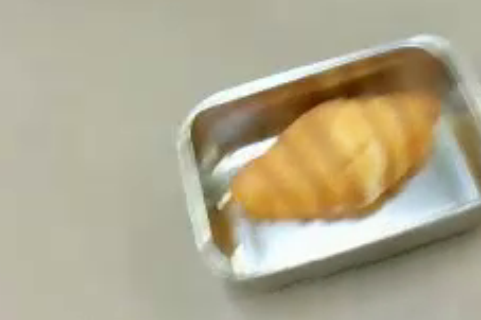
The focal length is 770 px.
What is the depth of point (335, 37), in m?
0.57
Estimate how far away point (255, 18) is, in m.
0.59
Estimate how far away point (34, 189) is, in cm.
55.1
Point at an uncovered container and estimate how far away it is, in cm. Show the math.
Position in the image: (238, 123)
Endpoints: (316, 65), (369, 261)
Size in the image = sqrt((369 - 316)^2 + (261 - 65)^2) = 203 px
Actual size ≈ 12.8 cm
Depth = focal length * actual size / size in the image = 770 * 12.8 / 203 = 48.6 cm
